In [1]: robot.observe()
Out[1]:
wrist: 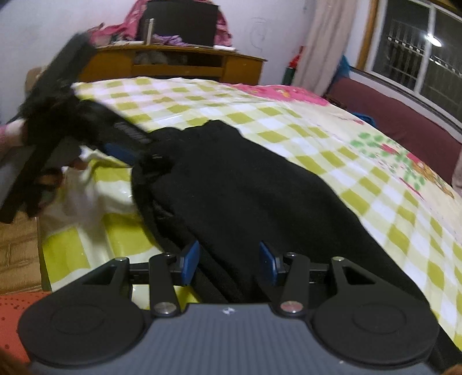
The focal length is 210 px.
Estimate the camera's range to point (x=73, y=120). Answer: about 137 millimetres
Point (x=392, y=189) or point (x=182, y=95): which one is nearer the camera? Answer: point (x=392, y=189)
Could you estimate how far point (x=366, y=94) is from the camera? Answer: about 1641 millimetres
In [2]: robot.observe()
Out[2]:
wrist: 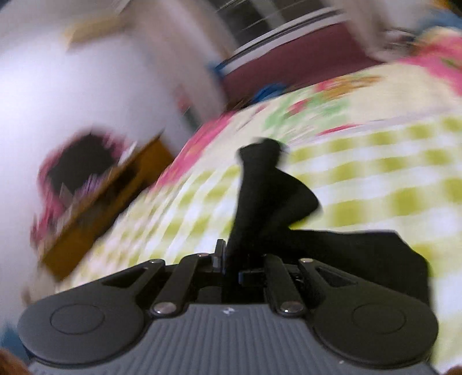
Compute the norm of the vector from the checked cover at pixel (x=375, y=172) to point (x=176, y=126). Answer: about 2312 millimetres
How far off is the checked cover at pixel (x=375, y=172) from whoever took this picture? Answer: about 337 millimetres
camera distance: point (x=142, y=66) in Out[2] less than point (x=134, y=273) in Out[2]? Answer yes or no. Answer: no
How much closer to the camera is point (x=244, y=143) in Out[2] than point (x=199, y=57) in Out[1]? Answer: 458 millimetres
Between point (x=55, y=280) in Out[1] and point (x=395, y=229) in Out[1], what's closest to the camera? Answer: point (x=55, y=280) in Out[1]
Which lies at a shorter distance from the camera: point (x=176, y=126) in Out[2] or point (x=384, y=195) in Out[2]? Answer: point (x=384, y=195) in Out[2]
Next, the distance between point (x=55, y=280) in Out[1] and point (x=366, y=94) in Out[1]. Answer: about 2390 millimetres
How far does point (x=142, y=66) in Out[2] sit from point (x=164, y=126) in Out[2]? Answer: about 826 millimetres
